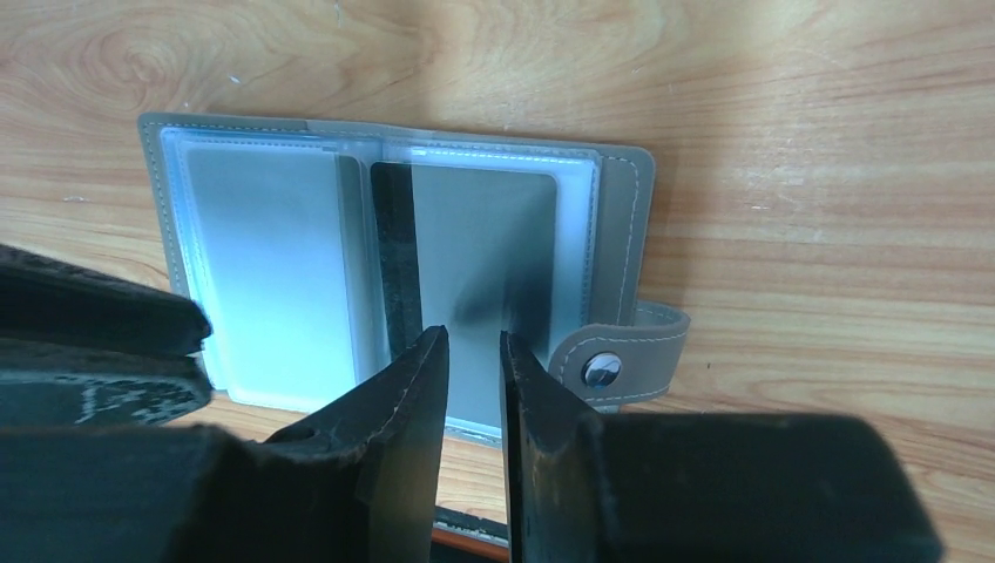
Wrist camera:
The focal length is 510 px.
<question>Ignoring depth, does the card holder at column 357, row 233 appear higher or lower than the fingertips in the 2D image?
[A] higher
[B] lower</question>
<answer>A</answer>
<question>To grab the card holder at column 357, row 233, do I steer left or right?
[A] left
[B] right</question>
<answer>A</answer>
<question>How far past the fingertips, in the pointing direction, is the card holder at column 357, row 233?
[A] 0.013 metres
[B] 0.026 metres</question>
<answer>B</answer>
